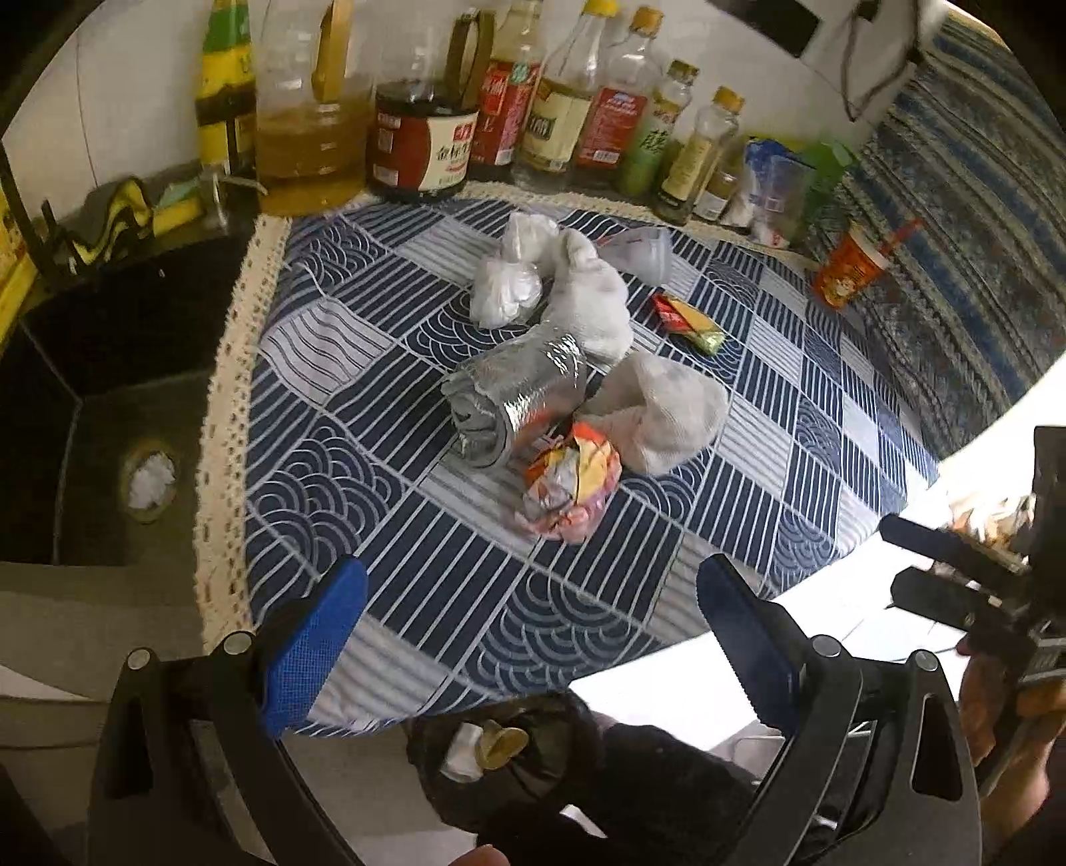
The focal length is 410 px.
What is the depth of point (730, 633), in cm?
8.8
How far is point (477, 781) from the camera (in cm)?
44.3
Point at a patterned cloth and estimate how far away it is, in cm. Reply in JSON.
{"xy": [479, 611], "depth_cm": 19.7}
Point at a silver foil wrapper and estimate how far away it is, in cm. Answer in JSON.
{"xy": [508, 395], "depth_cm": 18.9}
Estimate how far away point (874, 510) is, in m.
0.320
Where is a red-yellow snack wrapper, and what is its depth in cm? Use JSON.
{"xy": [679, 317], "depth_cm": 32.4}
